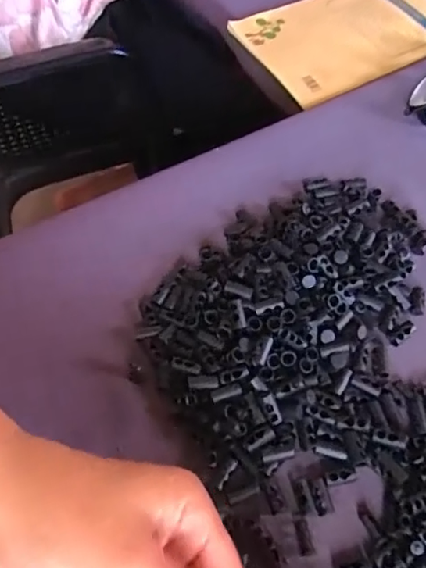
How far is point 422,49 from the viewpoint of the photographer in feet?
1.737

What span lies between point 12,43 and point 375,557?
646 millimetres

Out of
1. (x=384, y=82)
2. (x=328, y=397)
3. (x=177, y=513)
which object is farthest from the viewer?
(x=384, y=82)

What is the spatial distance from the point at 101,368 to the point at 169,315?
0.180ft

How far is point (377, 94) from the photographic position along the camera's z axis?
476mm

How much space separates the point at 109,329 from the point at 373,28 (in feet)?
1.356

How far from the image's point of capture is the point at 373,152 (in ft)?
1.432

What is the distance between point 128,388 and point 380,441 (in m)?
0.151

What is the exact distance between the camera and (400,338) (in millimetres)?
350

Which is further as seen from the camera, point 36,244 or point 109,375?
point 36,244

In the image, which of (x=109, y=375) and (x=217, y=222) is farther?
(x=217, y=222)

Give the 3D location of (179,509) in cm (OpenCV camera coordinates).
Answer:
(-1.4, 9.2, 22.4)

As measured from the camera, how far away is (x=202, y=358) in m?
0.331

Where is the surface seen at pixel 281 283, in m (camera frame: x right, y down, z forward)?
(0.043, -0.001, 0.342)

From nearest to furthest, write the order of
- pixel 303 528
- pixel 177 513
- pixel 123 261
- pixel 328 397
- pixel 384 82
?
pixel 177 513 → pixel 303 528 → pixel 328 397 → pixel 123 261 → pixel 384 82

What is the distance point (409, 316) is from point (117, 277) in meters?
0.199

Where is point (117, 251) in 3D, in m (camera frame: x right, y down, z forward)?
(-0.069, -0.023, 0.385)

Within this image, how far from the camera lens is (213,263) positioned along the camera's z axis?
37.0 cm

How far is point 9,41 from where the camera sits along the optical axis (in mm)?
632

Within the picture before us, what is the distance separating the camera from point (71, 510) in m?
0.203

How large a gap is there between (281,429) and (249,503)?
43 millimetres

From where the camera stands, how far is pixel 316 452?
31.4 cm

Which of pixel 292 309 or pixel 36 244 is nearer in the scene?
pixel 292 309
